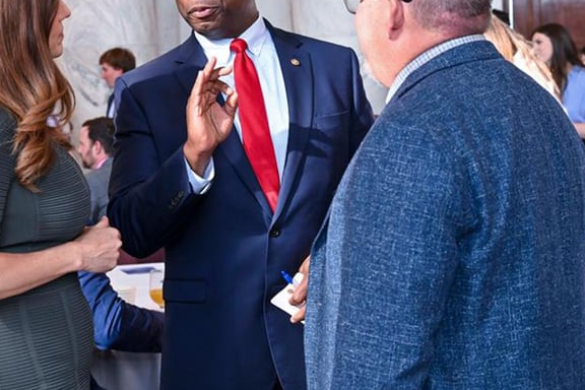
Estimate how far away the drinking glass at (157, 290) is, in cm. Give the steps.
Edge pixels: (158, 268), (158, 306)
Actual size ≈ 13.4 cm
Size in the image = 306 - 268 = 38 px
Focal length ≈ 1170 px
Depth = focal length * actual size / size in the image = 1170 * 13.4 / 38 = 412.6 cm
